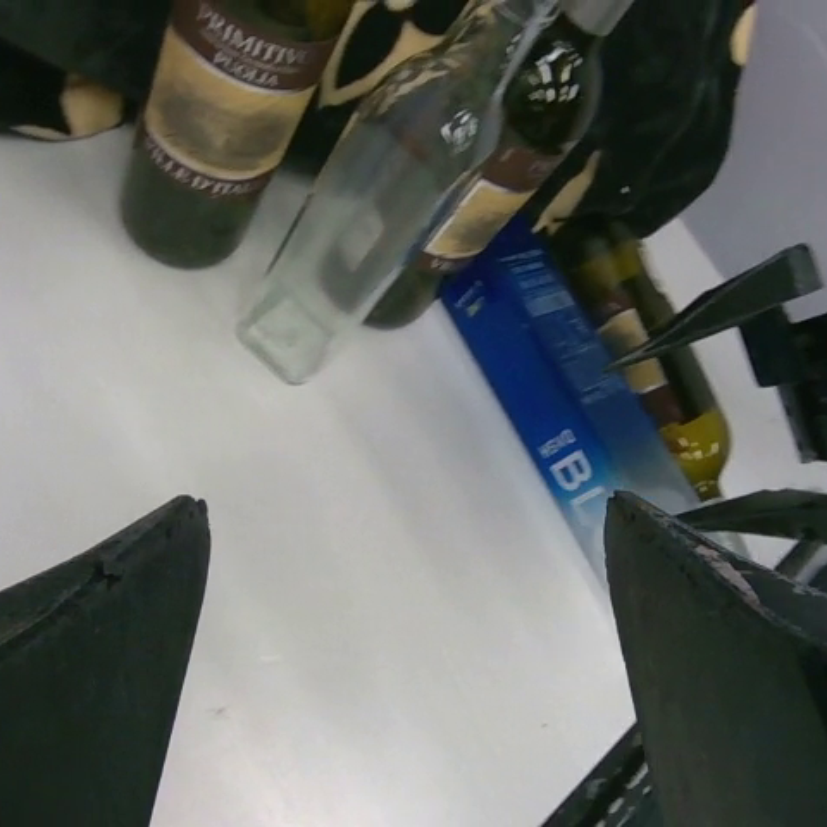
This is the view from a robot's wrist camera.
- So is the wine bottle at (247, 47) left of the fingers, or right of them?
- Left.
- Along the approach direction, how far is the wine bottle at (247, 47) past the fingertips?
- 234 millimetres in the pointing direction.
